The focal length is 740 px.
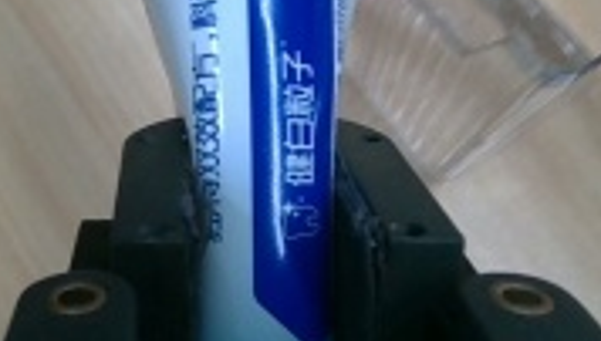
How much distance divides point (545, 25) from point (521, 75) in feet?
0.08

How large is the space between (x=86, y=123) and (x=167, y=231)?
8.35 inches

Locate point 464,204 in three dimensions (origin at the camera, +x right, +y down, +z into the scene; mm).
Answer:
(57, 12, 274)

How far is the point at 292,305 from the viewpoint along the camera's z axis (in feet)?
0.27

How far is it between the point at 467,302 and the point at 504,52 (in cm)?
23.3

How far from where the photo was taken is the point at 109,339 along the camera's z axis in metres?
0.06

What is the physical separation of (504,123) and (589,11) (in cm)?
5.7

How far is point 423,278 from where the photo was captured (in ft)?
0.25

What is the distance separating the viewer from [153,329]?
7.4 centimetres

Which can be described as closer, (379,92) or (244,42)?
(244,42)

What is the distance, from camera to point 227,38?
0.254ft

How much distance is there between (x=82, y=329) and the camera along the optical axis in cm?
6.3

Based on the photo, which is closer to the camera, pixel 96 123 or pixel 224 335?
pixel 224 335

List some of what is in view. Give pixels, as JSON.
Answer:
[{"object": "clear plastic box", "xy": [555, 48]}]

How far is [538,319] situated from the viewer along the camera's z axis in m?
0.07

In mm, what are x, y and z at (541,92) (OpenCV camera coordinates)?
(88, -29, 287)

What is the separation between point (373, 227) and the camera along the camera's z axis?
0.256ft
